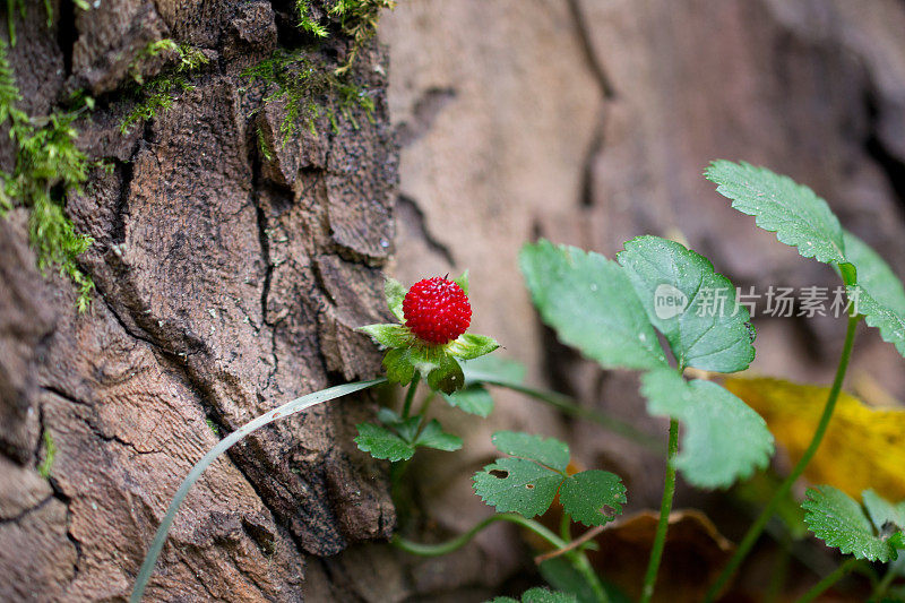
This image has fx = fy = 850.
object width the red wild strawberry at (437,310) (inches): 0.4
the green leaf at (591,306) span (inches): 1.0
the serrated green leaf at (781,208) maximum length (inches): 1.0
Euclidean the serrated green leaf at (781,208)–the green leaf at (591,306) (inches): 1.6
